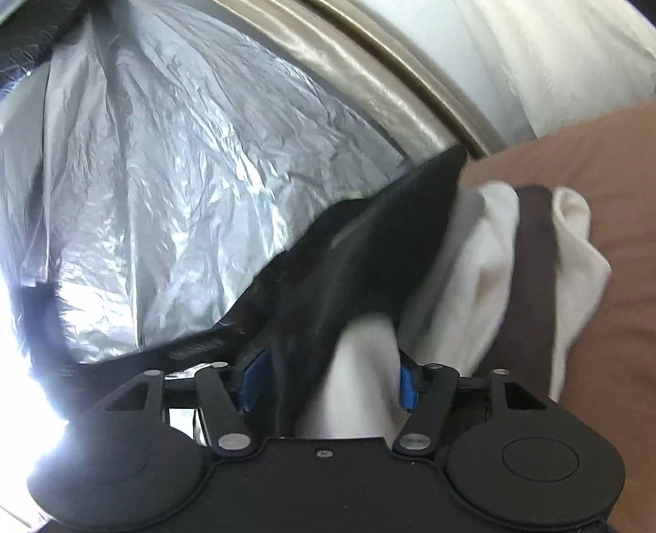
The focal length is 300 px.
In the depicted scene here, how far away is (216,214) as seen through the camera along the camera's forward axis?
623 millimetres

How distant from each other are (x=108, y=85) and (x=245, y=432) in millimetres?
1092

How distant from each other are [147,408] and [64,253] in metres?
0.857

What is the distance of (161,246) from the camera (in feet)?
2.138

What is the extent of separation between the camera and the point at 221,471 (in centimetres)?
4.8

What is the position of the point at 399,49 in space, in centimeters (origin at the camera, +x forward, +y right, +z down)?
(72.0, 24.4, -73.0)

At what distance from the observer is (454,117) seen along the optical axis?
29.92 inches

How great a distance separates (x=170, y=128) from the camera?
0.671 m

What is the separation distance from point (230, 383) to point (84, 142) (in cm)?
95.2

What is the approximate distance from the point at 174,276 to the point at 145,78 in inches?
25.29

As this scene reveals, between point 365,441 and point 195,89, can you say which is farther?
point 195,89

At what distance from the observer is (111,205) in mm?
654

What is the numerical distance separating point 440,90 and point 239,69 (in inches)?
23.61

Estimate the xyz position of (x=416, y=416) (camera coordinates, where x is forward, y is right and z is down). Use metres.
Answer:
(0.067, 0.023, 0.032)

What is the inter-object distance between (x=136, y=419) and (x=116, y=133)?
92.4 centimetres

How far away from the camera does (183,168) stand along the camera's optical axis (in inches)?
26.01

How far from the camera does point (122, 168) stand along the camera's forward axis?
662 mm

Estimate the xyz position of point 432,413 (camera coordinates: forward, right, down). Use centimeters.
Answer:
(6.8, 2.8, 3.2)

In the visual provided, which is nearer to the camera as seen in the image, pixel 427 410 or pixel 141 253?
pixel 427 410

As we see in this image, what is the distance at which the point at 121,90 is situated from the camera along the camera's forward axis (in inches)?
25.36
